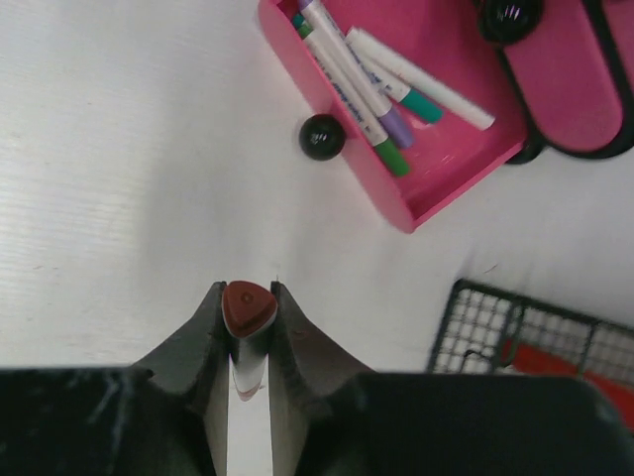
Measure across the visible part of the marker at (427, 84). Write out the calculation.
True size: about 12.0 cm
Endpoints: (348, 32), (489, 126)
Size in the image = sqrt((489 - 348)^2 + (126 - 32)^2) = 169 px
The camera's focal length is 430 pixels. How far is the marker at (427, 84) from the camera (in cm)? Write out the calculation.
Distance = focal length * true size / size in the image = 430 * 12.0 / 169 = 30.5 cm
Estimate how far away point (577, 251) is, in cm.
36.5
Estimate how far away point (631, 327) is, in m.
0.38
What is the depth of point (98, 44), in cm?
26.9
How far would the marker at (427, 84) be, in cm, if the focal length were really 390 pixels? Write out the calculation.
Distance = focal length * true size / size in the image = 390 * 12.0 / 169 = 27.7 cm
